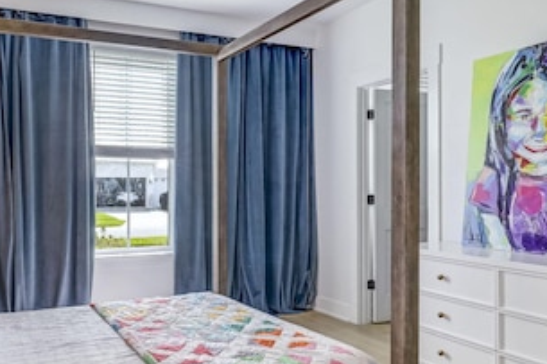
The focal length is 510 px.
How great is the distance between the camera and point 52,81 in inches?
145

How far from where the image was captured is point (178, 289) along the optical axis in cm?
431

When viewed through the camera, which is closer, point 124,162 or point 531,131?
point 531,131

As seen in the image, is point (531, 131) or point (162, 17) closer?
point (531, 131)

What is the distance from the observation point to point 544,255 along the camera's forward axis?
3.22 metres

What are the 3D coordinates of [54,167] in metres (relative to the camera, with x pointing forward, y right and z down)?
(3.68, -1.67, -0.11)

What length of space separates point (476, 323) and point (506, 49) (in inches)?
67.0

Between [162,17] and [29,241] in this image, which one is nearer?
[29,241]

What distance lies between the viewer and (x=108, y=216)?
13.6ft

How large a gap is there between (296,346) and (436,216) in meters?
2.11

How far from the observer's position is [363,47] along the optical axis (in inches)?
182

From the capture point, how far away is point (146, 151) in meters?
4.25

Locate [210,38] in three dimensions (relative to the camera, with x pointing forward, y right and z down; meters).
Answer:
(4.53, -0.58, -1.26)

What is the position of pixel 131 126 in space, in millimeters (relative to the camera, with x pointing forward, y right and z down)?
(4177, -1203, -465)

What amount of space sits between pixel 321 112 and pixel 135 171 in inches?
74.0

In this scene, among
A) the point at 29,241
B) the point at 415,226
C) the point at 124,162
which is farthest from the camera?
the point at 124,162

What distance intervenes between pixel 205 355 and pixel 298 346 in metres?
0.41

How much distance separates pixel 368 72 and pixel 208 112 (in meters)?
1.36

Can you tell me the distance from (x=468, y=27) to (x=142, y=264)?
296cm

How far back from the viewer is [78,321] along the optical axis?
8.25ft

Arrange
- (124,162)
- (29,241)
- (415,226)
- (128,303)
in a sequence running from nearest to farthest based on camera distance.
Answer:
(415,226) → (128,303) → (29,241) → (124,162)

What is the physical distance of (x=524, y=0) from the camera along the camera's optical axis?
3.46m

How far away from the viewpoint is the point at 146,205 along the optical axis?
14.2ft
